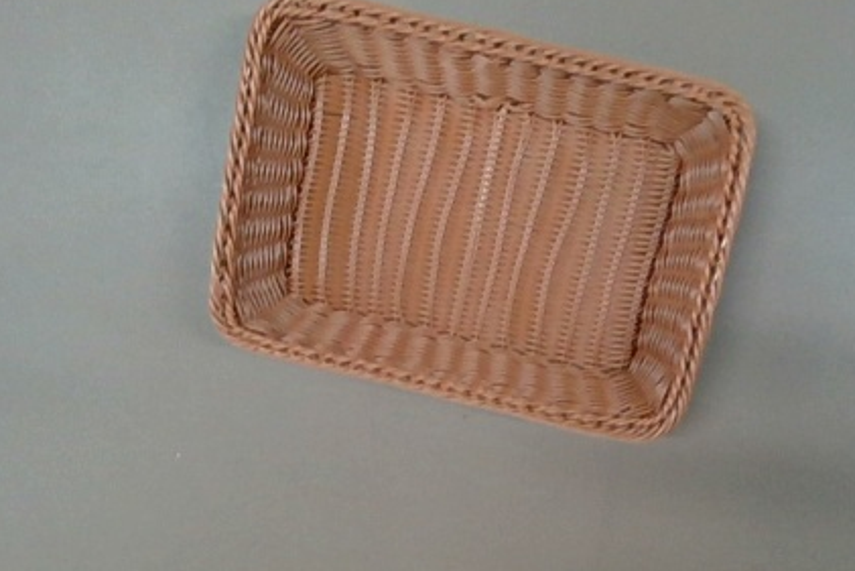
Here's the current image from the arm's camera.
Would a ruler show the brown basket as wider than 83 centimeters? Answer in JSON.
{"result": false}
